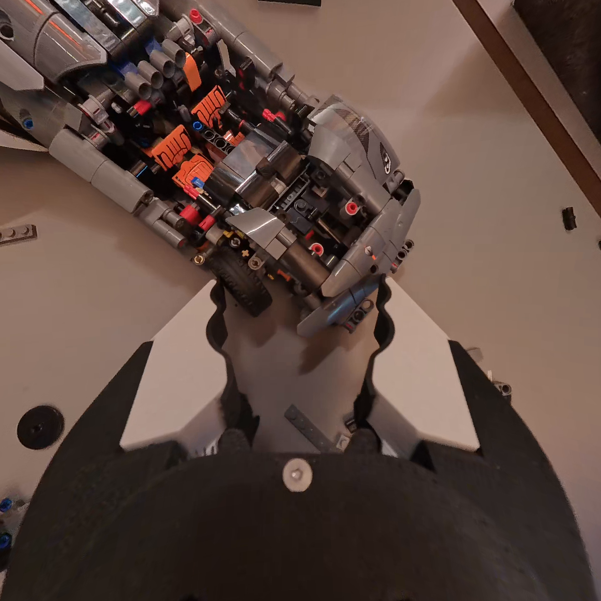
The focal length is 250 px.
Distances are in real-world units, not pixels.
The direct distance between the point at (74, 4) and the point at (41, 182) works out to eleven centimetres.
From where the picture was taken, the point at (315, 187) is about fourteen centimetres away.
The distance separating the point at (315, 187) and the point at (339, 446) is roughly fifteen centimetres.
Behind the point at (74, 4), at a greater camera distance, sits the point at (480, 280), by seven centimetres.
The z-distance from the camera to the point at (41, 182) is seventeen centimetres.
